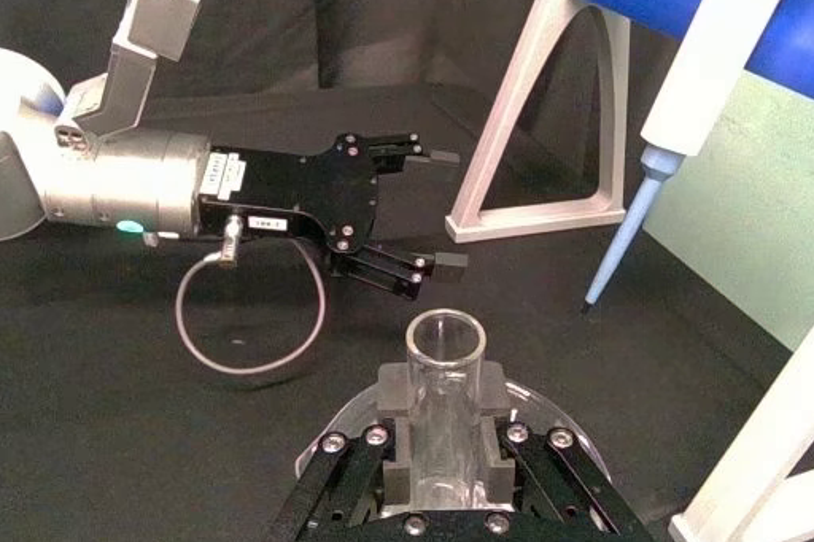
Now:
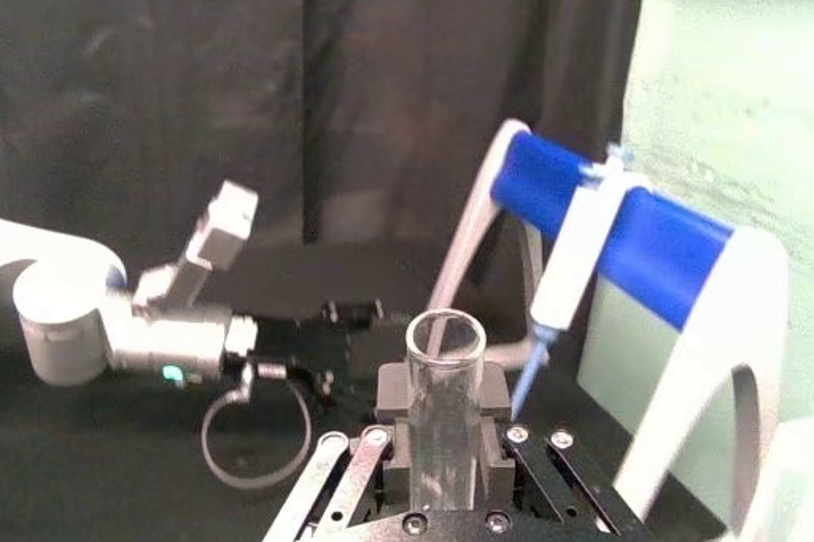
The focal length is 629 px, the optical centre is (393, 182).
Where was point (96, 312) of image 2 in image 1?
[4, 137]
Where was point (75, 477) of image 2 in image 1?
[22, 360]
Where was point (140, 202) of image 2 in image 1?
hidden
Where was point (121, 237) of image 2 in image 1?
hidden
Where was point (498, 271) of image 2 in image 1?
[549, 122]
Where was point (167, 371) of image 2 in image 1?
[125, 224]
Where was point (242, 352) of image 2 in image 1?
[223, 195]
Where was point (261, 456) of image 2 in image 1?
[262, 334]
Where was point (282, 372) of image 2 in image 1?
[281, 226]
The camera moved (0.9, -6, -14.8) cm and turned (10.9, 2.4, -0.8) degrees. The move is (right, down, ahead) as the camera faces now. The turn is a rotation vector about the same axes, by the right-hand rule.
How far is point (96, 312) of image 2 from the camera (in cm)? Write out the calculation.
Same point in image 1: (4, 137)
Lens distortion: small
Without the rotation = (4, 137) rotated by (-10.9, -2.4, 0.8) degrees = (-35, 252)
Disparity in x = -35 - 96 = -131 px
Pixels from centre = -35 - 393 = -428 px
Depth = (focal length * move right - pixels from centre * move ahead) / disparity = (629 * 0.9 - (-428) * (-14.8)) / (-131) = (566.1 - 6334.4) / (-131) = -5768.3 / (-131) = 44.0 cm
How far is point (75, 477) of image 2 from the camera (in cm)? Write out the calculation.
Same point in image 1: (22, 360)
Lens distortion: small
Without the rotation = (22, 360) rotated by (-10.9, -2.4, 0.8) degrees = (-49, 499)
Disparity in x = -49 - 75 = -124 px
Pixels from centre = -49 - 393 = -442 px
Depth = (focal length * move right - pixels from centre * move ahead) / disparity = (629 * 0.9 - (-442) * (-14.8)) / (-124) = (566.1 - 6541.6) / (-124) = -5975.5 / (-124) = 48.2 cm
